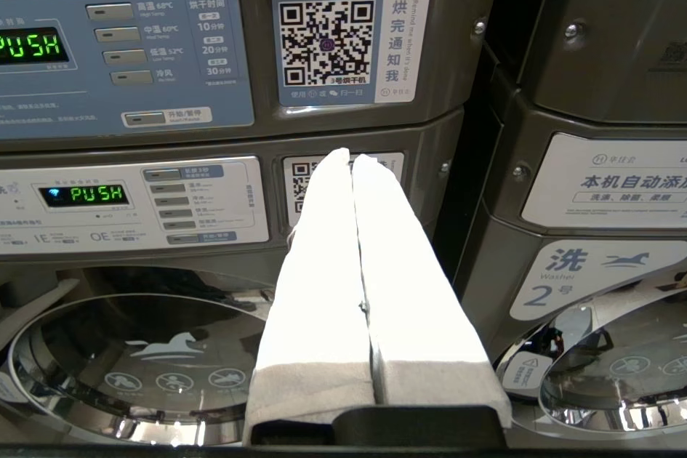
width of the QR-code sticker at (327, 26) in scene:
2.4 in
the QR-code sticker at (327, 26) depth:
12.1 in
